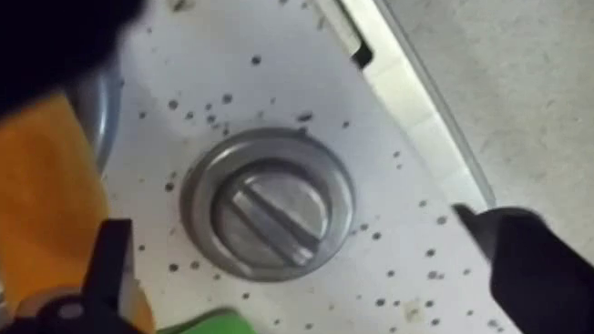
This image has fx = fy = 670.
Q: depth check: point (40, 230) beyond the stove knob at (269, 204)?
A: no
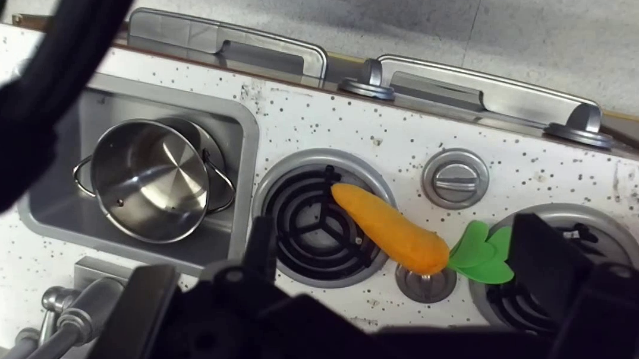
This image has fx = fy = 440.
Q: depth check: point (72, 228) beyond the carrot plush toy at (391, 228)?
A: yes
